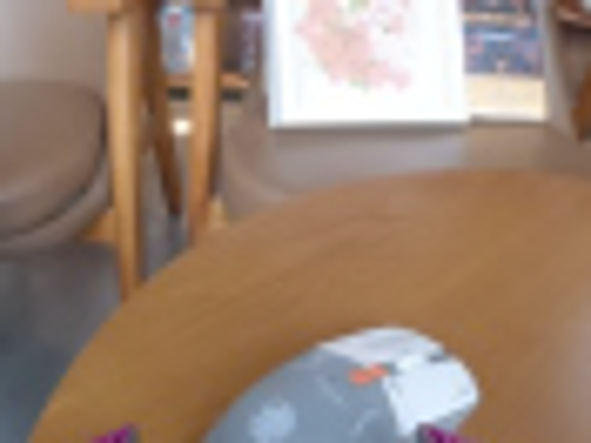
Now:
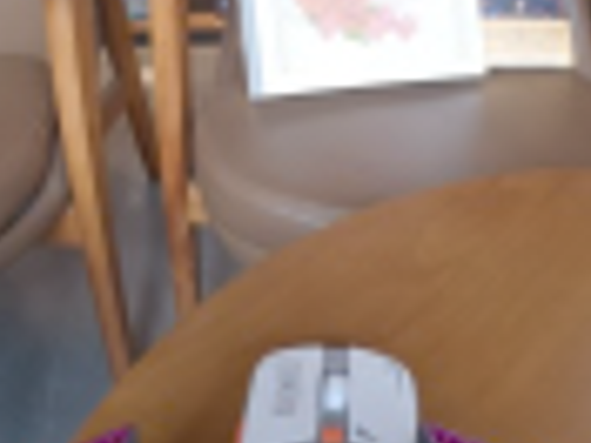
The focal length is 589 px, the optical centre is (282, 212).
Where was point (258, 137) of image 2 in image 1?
[274, 155]
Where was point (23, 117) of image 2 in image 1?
[77, 129]
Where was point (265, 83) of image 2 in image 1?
[282, 115]
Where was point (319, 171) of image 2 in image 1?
[321, 181]
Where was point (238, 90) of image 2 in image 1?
[260, 121]
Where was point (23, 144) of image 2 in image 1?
[77, 149]
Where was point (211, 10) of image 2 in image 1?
[236, 71]
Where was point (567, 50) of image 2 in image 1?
[540, 106]
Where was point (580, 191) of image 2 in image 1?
[518, 184]
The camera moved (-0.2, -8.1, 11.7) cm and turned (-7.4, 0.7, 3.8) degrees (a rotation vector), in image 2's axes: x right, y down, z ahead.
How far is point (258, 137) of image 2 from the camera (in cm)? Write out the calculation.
Same point in image 1: (274, 155)
Lens distortion: small
Corrected for the turn = (274, 155) rotated by (7.4, -0.7, -3.8) degrees = (260, 78)
Disparity in y = 78 - 137 = -59 px
Pixels from centre = 78 - 212 = -134 px
Depth = (focal length * move down - pixels from centre * move ahead) / disparity = (589 * (-8.1) - (-134) * 11.7) / (-59) = (-4770.9 - (-1567.8)) / (-59) = -3203.1 / (-59) = 54.3 cm
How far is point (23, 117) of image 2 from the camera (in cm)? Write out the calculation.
Same point in image 1: (77, 129)
Lens distortion: too large to triangulate
Depth ~ 60.7 cm
